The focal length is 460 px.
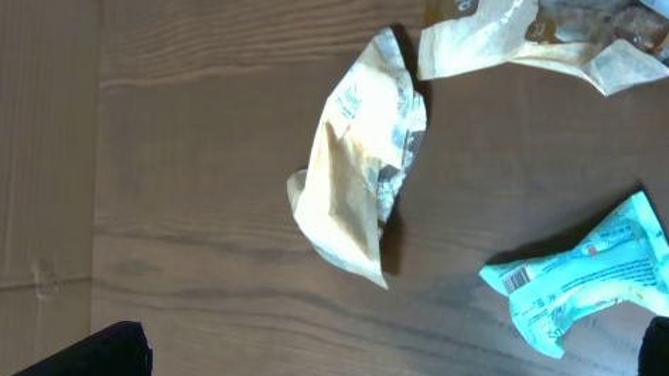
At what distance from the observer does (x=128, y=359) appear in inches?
3.55

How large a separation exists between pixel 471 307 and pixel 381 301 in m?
0.083

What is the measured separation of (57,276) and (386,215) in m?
0.462

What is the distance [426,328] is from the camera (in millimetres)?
393

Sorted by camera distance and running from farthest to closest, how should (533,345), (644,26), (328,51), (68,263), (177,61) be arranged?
(68,263) > (177,61) > (328,51) > (533,345) > (644,26)

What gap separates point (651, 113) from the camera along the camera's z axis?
0.311 m

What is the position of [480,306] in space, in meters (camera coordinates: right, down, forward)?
(0.120, 0.097, 0.370)

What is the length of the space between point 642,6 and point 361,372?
368 millimetres

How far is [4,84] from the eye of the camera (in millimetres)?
561

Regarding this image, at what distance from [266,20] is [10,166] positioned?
0.355m

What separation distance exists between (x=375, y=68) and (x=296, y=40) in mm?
138

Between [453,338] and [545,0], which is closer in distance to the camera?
[545,0]

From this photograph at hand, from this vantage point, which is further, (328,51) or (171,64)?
(171,64)

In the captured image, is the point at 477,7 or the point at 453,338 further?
the point at 453,338

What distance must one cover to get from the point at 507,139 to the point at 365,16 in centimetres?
17.9

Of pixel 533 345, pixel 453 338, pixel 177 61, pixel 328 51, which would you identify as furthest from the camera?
pixel 177 61

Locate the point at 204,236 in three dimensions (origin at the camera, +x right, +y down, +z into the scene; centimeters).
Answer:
(-14.6, 5.5, 53.2)

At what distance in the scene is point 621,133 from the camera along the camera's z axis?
0.320 m

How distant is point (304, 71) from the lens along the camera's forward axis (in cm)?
46.7

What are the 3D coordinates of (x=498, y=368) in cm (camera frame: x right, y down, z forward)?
(13.3, 14.5, 36.1)

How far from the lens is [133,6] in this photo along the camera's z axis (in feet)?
2.004

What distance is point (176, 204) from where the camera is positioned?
0.557 meters

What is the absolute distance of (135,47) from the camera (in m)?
0.606
